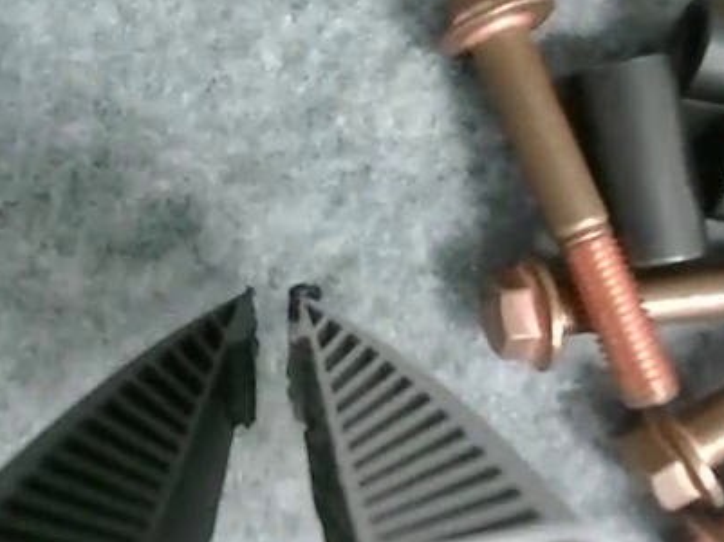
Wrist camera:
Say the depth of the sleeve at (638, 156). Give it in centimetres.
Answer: 13.5 centimetres
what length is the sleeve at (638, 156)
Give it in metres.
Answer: 0.034 metres
